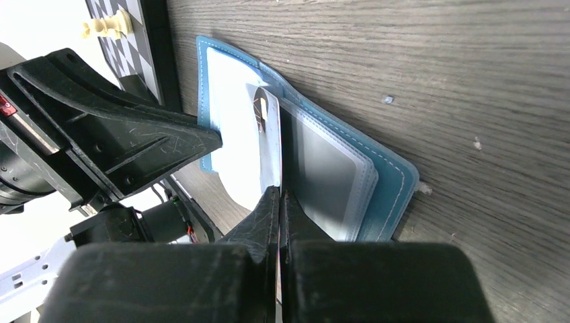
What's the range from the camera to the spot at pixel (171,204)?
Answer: Around 45.5cm
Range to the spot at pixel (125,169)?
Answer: Around 20.6cm
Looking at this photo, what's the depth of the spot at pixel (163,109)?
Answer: Around 21.0cm
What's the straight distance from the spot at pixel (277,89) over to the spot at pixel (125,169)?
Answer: Around 13.2cm
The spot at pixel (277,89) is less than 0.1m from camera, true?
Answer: No
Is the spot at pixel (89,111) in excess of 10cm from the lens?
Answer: Yes
